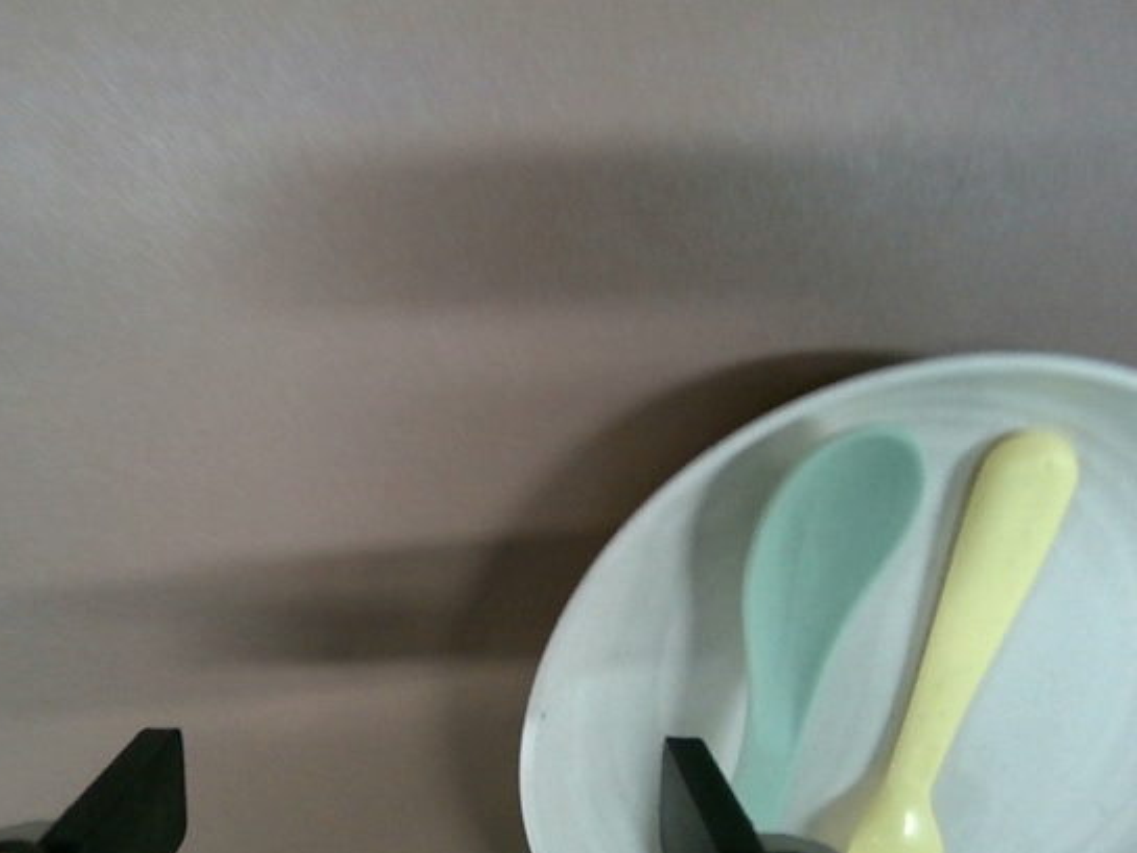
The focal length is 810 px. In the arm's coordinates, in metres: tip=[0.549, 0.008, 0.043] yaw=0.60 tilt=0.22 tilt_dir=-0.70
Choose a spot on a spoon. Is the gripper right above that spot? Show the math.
Spoon: at (1023, 488)
Going straight down, the gripper lands at: (423, 660)
Offset right in the picture ≈ 0.146 m
Offset up in the picture ≈ 0.045 m
Picture right, in the arm's axes = (cos(yaw), sin(yaw)) = (cos(0.60), sin(0.60)) = (0.825, 0.565)
Picture up, in the arm's axes = (-sin(yaw), cos(yaw)) = (-0.565, 0.825)
Move = offset right × picture right + offset up × picture up = 0.146 × (0.825, 0.565) + 0.045 × (-0.565, 0.825) = (0.095, 0.120) m
Goal = tip + move = (0.549, 0.008) + (0.095, 0.120) = (0.644, 0.128) m
Length of the move = √(0.095² + 0.120²) = 0.153 m
Lined up (within 0.02 m)? 0.153 ≥ 0.02, so no
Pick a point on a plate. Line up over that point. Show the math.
Plate: at (642, 665)
Going straight down, the gripper lands at: (423, 660)
Offset right in the picture ≈ 0.057 m
Offset up in the picture ≈ -0.003 m
Picture right, in the arm's axes = (cos(yaw), sin(yaw)) = (cos(0.60), sin(0.60)) = (0.825, 0.565)
Picture up, in the arm's axes = (-sin(yaw), cos(yaw)) = (-0.565, 0.825)
Move = offset right × picture right + offset up × picture up = 0.057 × (0.825, 0.565) + (-0.003) × (-0.565, 0.825) = (0.049, 0.030) m
Goal = tip + move = (0.549, 0.008) + (0.049, 0.030) = (0.598, 0.038) m
Length of the move = √(0.049² + 0.030²) = 0.057 m
Lined up before moving (within 0.02 m)? 0.057 ≥ 0.02, so no
